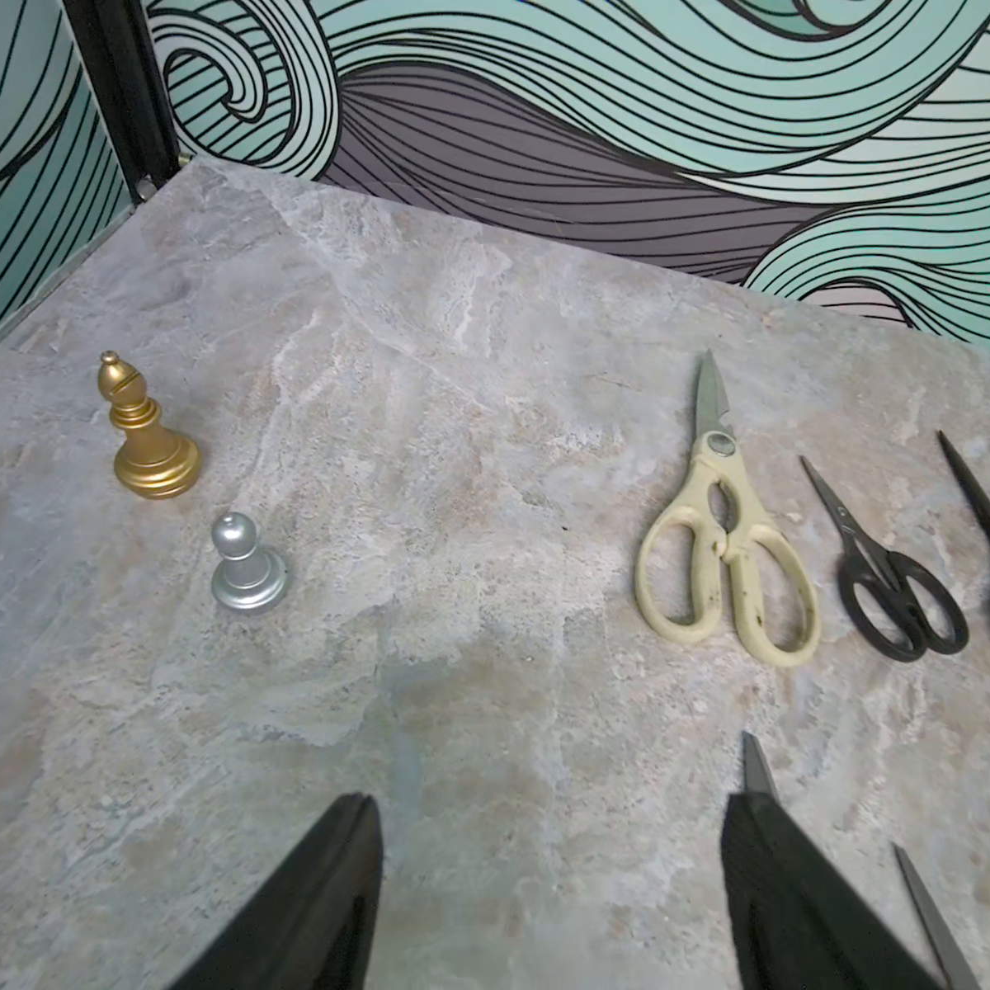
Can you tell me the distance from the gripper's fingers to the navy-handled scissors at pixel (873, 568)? 248 millimeters
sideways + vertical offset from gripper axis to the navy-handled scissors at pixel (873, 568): 163 millimeters right, 66 millimeters down
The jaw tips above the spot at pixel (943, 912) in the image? yes
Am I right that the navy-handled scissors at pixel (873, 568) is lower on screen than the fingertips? no
